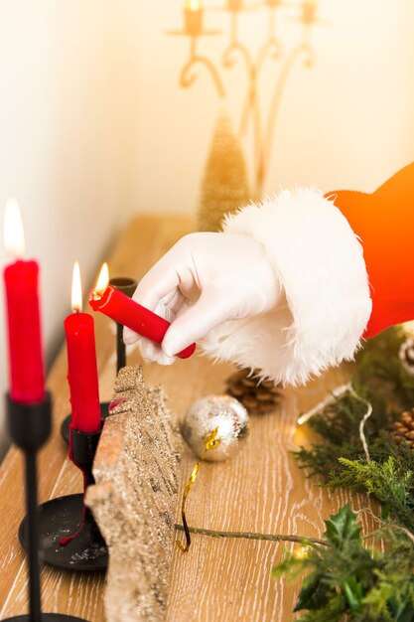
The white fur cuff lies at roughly 0.983 metres from the camera.
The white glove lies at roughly 0.965 metres from the camera.
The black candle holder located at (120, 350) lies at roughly 1.062 metres from the camera.
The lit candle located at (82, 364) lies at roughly 0.847 metres from the camera.
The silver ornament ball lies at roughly 1.046 metres from the camera.
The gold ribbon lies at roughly 0.968 metres from the camera.
